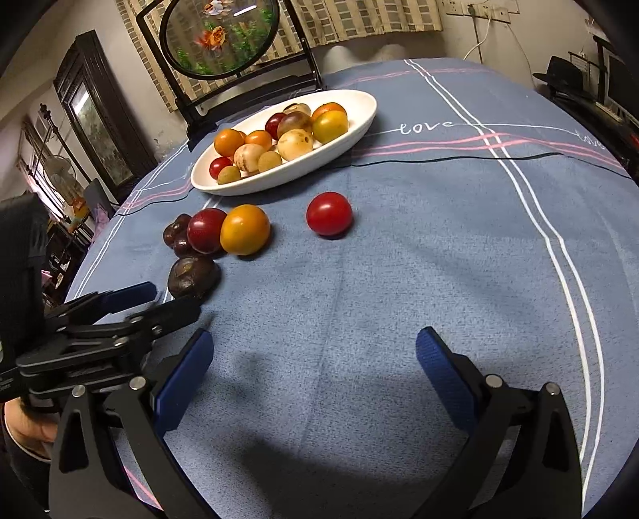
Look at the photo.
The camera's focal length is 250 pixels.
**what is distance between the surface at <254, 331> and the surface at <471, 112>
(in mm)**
330 mm.

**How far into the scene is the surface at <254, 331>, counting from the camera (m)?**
0.145 m.

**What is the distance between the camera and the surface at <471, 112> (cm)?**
21.6 cm.

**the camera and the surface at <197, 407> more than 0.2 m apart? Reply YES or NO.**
NO.

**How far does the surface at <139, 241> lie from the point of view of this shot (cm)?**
29.3 cm.

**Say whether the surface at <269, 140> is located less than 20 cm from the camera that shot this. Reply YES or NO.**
NO.

